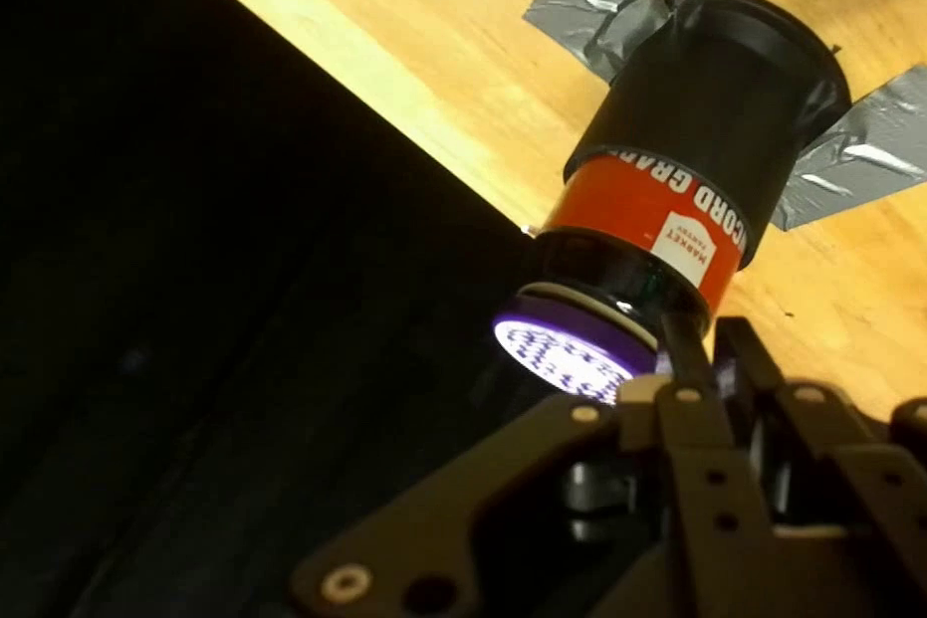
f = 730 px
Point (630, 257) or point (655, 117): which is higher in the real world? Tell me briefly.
It's point (630, 257).
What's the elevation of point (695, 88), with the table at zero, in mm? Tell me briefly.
Its height is 33 millimetres.
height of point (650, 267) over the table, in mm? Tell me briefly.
Its height is 100 millimetres.
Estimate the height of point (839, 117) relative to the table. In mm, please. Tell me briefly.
It's 0 millimetres up.
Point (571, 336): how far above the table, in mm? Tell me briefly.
It's 131 millimetres up.
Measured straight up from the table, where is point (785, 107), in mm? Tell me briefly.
It's 18 millimetres up.
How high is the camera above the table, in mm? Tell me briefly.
It's 195 millimetres up.
